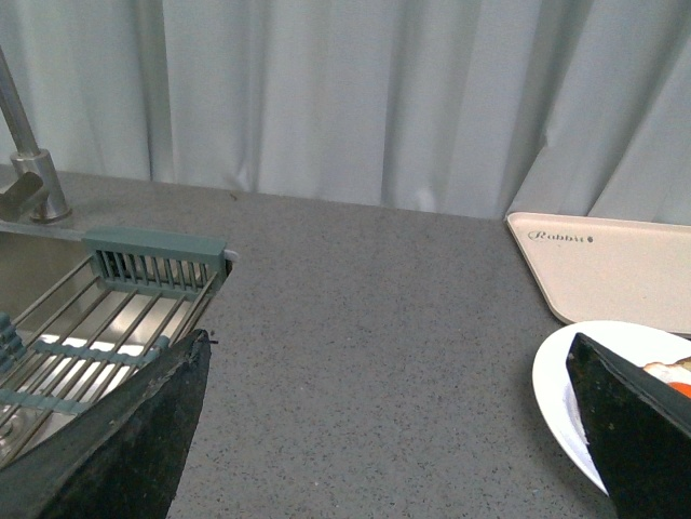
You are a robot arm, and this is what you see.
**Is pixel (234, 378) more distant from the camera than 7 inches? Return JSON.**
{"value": true}

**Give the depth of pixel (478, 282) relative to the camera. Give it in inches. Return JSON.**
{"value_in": 21.6}

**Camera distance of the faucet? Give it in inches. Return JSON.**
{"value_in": 22.4}

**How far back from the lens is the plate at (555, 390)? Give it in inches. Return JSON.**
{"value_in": 14.6}

